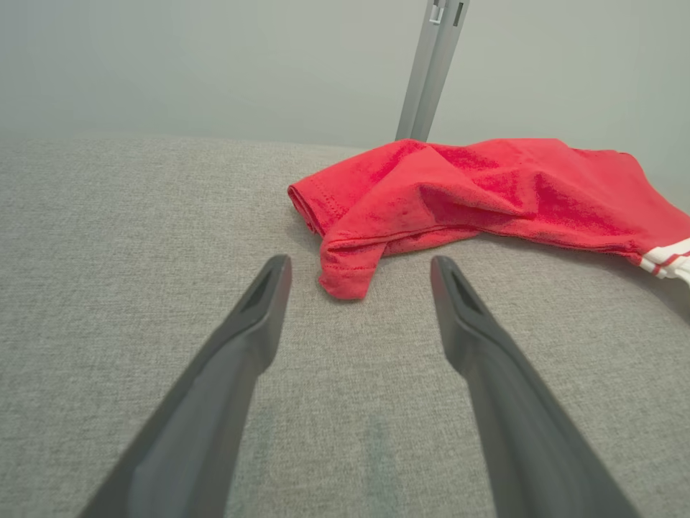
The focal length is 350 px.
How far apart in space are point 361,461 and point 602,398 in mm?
130

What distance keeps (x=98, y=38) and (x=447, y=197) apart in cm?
59.0

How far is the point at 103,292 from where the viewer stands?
0.178 m

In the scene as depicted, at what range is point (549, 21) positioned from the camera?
0.594 metres

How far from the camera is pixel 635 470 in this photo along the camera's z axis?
153mm

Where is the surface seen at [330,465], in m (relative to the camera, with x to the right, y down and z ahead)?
(-0.005, 0.080, 0.138)

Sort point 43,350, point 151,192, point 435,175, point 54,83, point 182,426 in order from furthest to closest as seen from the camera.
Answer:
1. point 54,83
2. point 151,192
3. point 435,175
4. point 43,350
5. point 182,426

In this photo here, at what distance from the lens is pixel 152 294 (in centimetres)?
18.1

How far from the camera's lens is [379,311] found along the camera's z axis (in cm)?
19.5

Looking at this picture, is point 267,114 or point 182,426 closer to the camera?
point 182,426

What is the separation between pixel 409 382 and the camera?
6.58 inches

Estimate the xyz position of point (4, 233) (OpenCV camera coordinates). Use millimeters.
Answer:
(-200, -15, 200)

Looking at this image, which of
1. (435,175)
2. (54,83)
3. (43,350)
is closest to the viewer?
(43,350)

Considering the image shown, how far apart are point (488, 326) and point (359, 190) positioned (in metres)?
0.161

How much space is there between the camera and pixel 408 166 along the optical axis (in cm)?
22.8

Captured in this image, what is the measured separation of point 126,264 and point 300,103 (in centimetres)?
50.6

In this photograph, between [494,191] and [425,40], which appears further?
[425,40]

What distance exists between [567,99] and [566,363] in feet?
2.377

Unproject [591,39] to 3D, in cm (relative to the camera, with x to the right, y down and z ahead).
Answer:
(46.5, -41.3, 62.5)

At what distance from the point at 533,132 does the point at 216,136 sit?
2.137 ft

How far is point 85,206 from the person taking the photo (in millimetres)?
227

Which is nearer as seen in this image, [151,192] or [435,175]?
[435,175]

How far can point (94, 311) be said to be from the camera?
0.556 feet
